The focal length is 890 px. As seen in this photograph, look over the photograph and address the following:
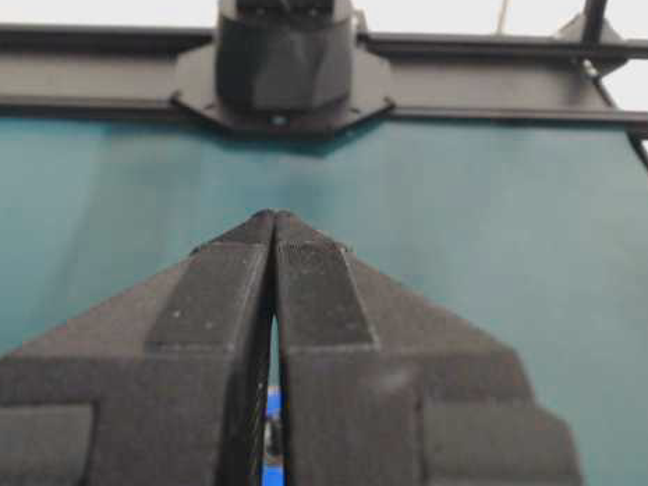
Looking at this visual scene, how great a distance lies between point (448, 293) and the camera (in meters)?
0.56

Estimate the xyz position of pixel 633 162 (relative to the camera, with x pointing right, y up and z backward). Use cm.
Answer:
(24.5, 6.4, -70.6)

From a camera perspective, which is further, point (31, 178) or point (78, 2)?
point (78, 2)

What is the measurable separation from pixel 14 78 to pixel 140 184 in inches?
9.70

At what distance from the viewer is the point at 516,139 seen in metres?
0.73

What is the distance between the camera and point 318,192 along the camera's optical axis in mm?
654

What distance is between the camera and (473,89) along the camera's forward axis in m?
0.82

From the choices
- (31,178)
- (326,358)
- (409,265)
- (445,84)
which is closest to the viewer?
(326,358)

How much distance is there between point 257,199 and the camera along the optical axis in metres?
0.64

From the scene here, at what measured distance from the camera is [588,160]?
70.5 cm

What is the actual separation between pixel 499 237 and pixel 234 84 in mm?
244

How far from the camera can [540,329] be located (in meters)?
0.53

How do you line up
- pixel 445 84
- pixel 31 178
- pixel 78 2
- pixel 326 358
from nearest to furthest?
pixel 326 358 → pixel 31 178 → pixel 445 84 → pixel 78 2

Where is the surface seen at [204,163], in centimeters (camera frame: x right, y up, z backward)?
(-9.4, 6.2, -68.9)

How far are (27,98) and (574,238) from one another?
467 millimetres

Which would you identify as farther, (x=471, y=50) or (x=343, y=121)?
(x=471, y=50)

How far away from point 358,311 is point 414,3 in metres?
1.25

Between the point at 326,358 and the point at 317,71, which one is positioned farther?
the point at 317,71

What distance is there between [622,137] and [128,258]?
16.63 inches

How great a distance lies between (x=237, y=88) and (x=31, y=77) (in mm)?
240

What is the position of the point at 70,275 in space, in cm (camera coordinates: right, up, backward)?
(-16.1, -2.0, -56.1)

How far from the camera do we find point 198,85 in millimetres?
757

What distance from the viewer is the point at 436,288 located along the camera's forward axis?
55.9 cm
